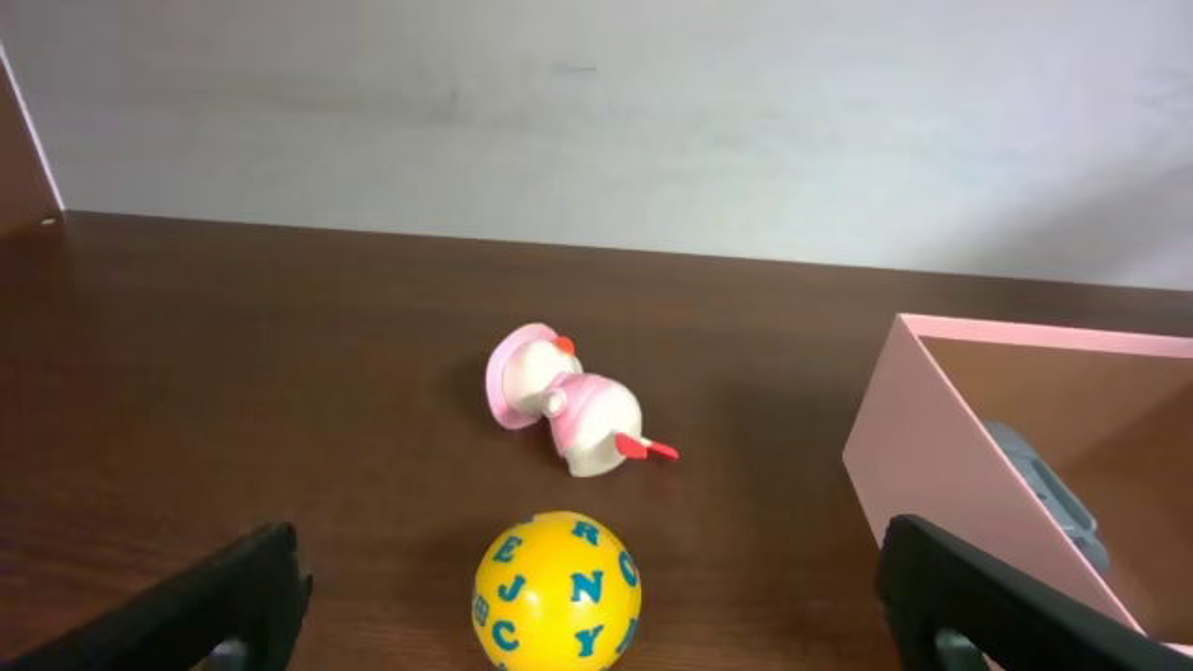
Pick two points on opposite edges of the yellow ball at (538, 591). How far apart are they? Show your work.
True size ≈ 6.5 cm
Opposite edges: (474, 591), (640, 591)
Size in the image = 640 - 474 = 166 px
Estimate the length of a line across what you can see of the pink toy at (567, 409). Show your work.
True size ≈ 10.0 cm
Opposite edges: (497, 350), (625, 458)
Size in the image = sqrt((625 - 497)^2 + (458 - 350)^2) = 167 px
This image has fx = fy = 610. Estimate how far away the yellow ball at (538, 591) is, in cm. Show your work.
Distance from the camera = focal length * true size / size in the image = 610 * 6.5 / 166 = 23.9 cm
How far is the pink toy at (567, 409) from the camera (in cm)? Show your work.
Distance from the camera = focal length * true size / size in the image = 610 * 10.0 / 167 = 36.5 cm
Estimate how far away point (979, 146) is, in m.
0.568
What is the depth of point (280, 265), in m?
0.537
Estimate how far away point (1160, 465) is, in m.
0.349
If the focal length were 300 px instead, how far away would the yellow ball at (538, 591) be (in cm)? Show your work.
Distance from the camera = focal length * true size / size in the image = 300 * 6.5 / 166 = 11.7 cm
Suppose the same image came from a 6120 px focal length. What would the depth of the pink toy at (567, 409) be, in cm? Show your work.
Distance from the camera = focal length * true size / size in the image = 6120 * 10.0 / 167 = 366.5 cm
